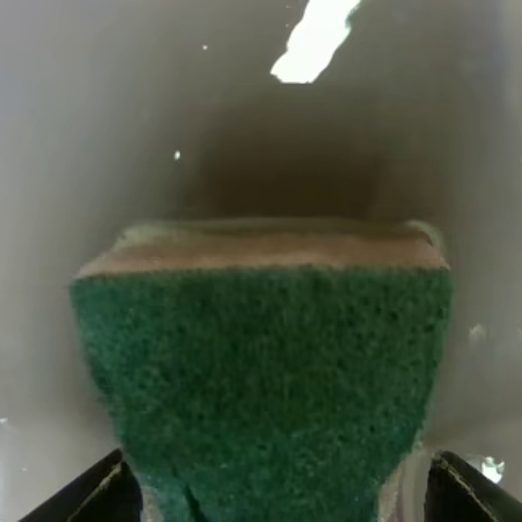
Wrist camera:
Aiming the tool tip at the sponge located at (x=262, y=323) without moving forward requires 0 cm to the left and 4 cm up.
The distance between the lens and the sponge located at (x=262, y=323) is 7 cm.
